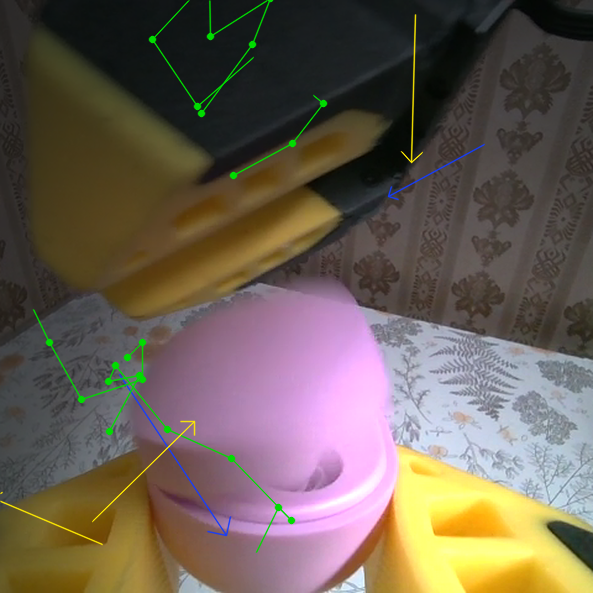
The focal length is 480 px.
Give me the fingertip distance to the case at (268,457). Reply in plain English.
33 mm, roughly.
